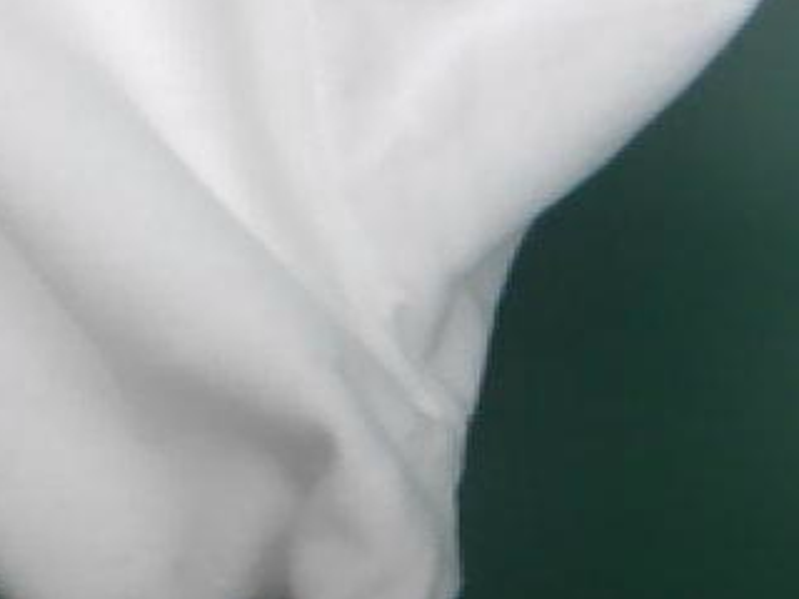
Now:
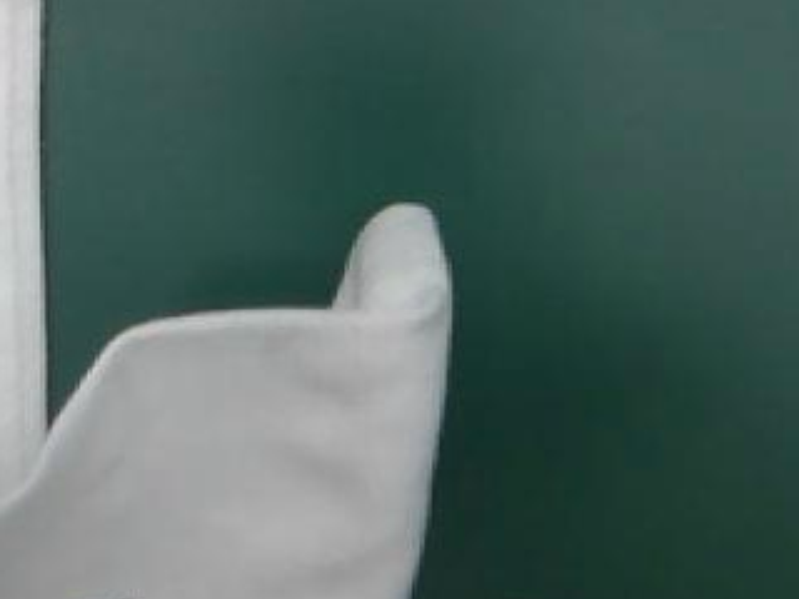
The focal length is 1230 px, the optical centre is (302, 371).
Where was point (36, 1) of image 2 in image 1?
out of view
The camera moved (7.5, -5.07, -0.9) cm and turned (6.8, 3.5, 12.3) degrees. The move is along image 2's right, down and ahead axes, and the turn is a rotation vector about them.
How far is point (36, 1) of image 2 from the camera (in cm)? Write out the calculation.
Match in image 1: out of view, so can't triangulate
Depth by eye ≈ 16.1 cm
